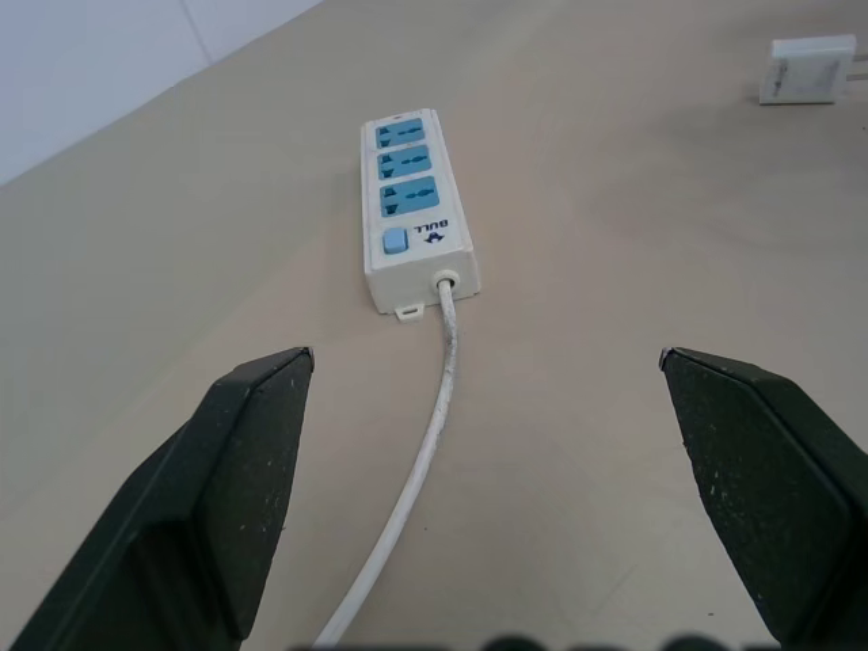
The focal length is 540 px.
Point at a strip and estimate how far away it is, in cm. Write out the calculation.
Location: (414, 204)
Endpoints: (363, 228), (460, 202)
Size in pixels = √((460 - 363)² + (228 - 202)²) = 100 px
True size ≈ 5.3 cm
Distance = focal length × true size / size in pixels = 540 × 5.3 / 100 = 28.6 cm
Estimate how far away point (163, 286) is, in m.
0.339
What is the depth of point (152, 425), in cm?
26.4
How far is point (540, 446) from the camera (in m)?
0.216
